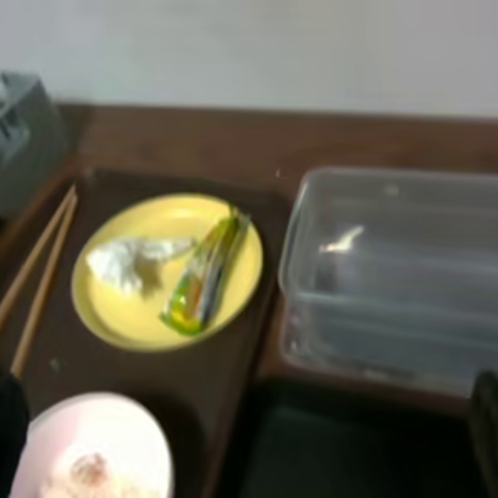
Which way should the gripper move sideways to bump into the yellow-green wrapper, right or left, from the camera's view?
Left.
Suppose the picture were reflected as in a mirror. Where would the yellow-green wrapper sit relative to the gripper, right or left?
Right.
